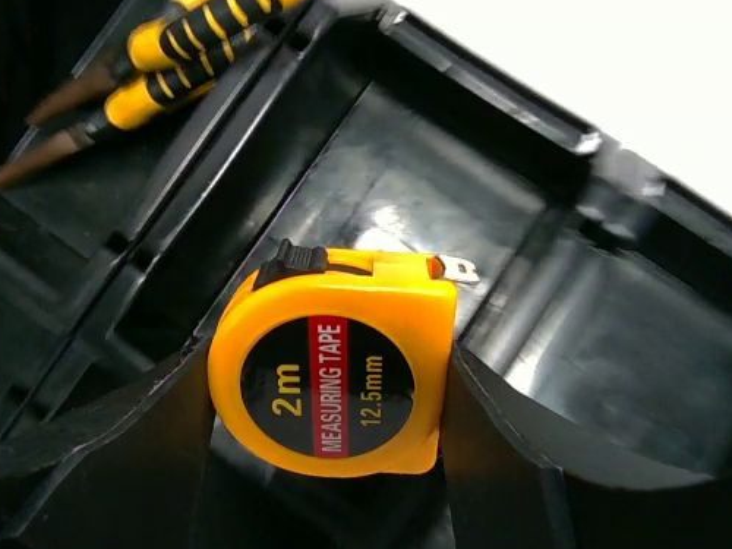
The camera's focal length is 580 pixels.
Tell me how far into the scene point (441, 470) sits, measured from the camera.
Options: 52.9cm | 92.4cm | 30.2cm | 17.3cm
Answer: 17.3cm
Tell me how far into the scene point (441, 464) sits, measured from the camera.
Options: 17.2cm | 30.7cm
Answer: 17.2cm
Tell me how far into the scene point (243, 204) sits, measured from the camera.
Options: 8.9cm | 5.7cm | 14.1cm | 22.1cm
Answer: 22.1cm
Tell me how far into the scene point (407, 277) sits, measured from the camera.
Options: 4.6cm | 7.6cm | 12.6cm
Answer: 12.6cm
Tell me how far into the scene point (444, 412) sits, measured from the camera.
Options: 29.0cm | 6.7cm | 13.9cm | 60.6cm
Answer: 13.9cm
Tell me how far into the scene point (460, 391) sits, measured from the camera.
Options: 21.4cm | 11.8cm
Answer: 11.8cm
